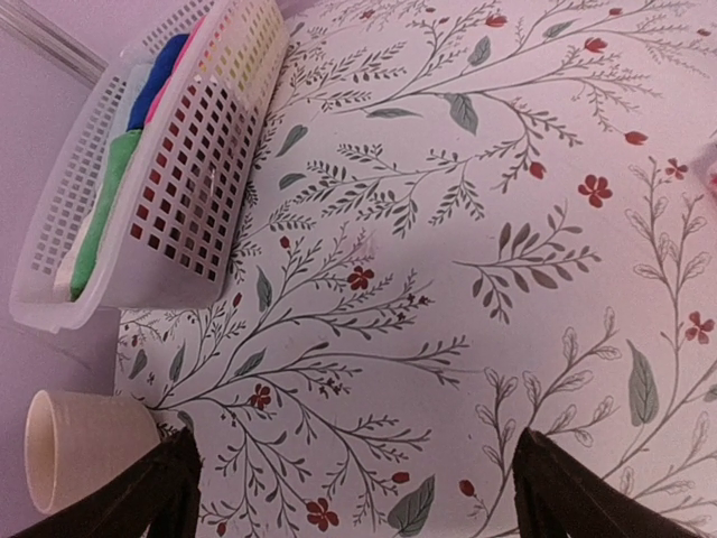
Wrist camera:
> In which direction, right or left, would the blue towel @ [165, 62] travel across the frame if it were brought toward the middle?
Right.
> After exchanging the two side halves of this picture, would the right half contain the part of the basket @ [163, 258]?
Yes.
